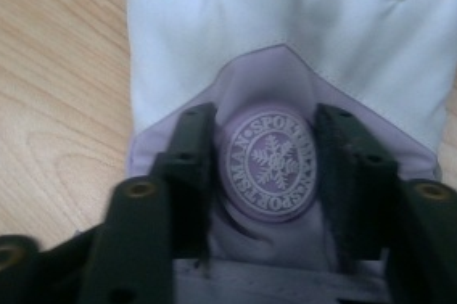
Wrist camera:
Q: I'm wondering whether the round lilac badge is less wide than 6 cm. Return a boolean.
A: True
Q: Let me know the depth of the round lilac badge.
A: 8.8 cm
